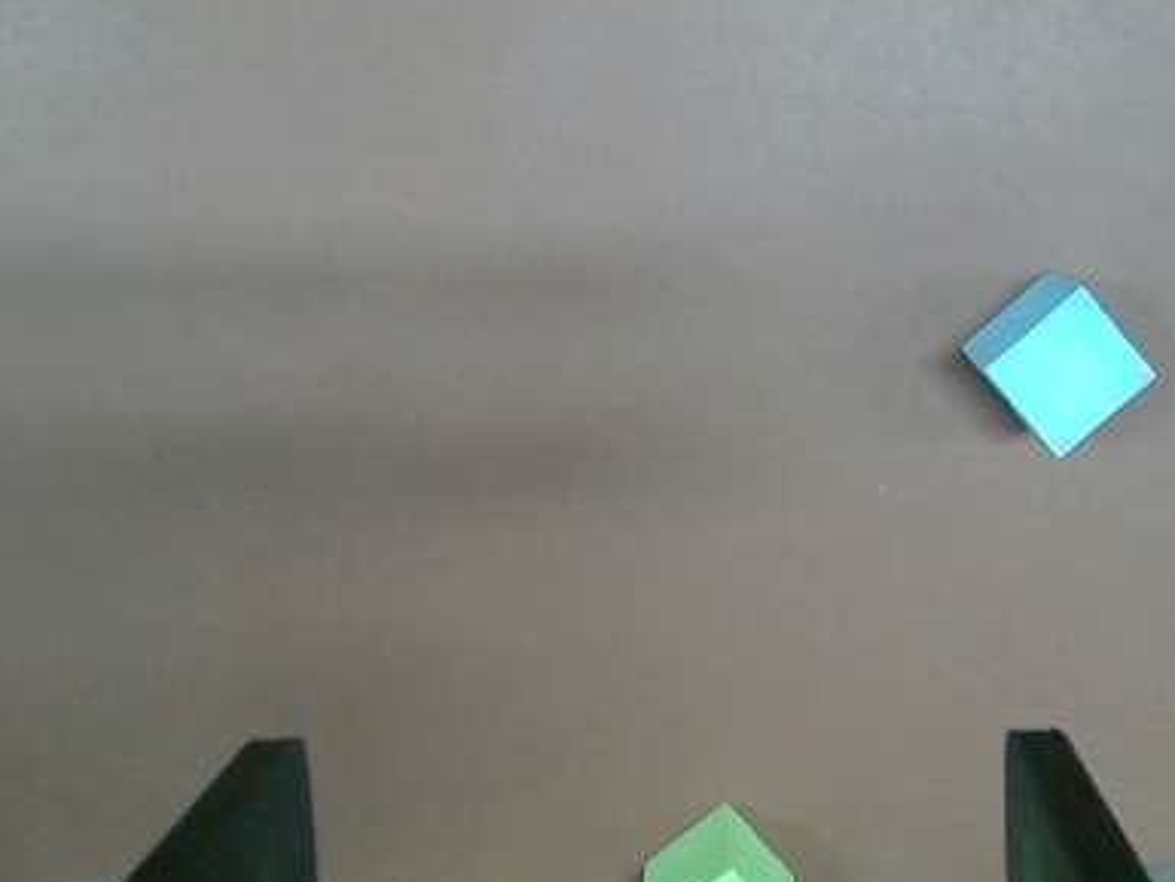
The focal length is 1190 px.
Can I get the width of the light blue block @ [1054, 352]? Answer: Probably around 2.9 in.
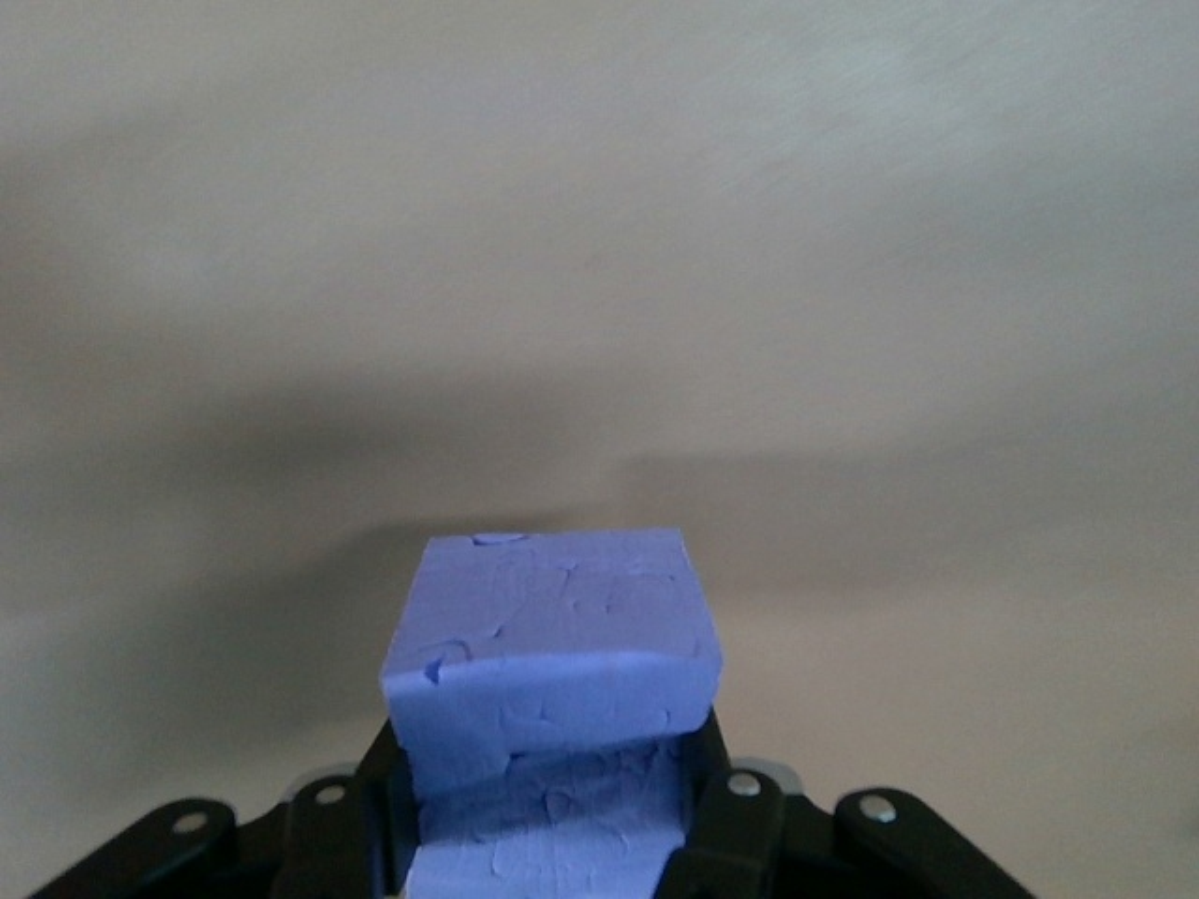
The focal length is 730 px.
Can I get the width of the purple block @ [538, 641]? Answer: Probably around 2.5 in.
